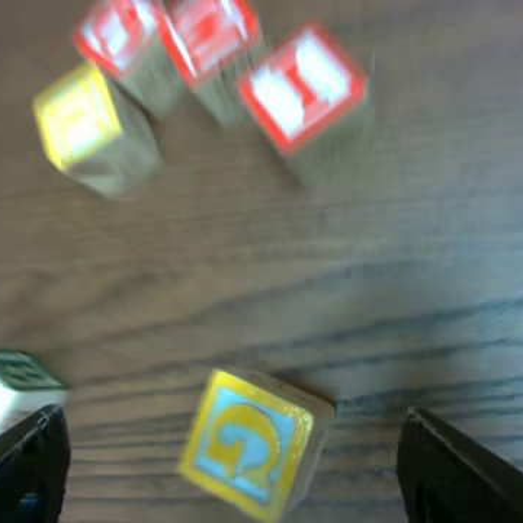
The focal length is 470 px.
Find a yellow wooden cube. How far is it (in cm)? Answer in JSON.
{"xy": [95, 130], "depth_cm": 16.3}
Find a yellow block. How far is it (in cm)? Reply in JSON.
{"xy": [76, 106], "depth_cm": 16.8}
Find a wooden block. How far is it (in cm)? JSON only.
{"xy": [256, 442], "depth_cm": 11.8}
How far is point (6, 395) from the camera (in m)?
0.15
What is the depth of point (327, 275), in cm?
15.2
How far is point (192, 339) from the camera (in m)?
0.17
